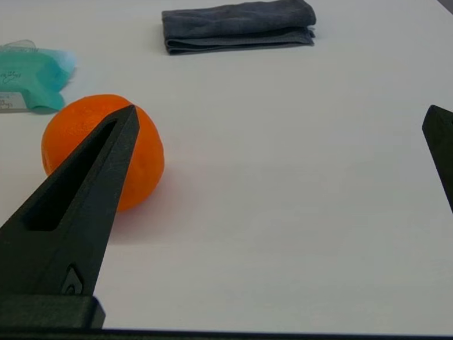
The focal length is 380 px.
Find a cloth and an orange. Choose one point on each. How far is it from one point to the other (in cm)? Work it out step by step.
Cloth: at (253, 24), depth ~ 43.5 cm
Orange: at (78, 118), depth ~ 21.6 cm
Offset across the image ~ 15.9 cm
Depth offset = 43.5 - 21.6 = 21.9 cm
Distance = sqrt(offset across the image**2 + depth offset**2) = sqrt(15.9**2 + 21.9**2) = 27.1 cm
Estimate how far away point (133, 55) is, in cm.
42.9
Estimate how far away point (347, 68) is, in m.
0.394
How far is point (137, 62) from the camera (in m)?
0.417
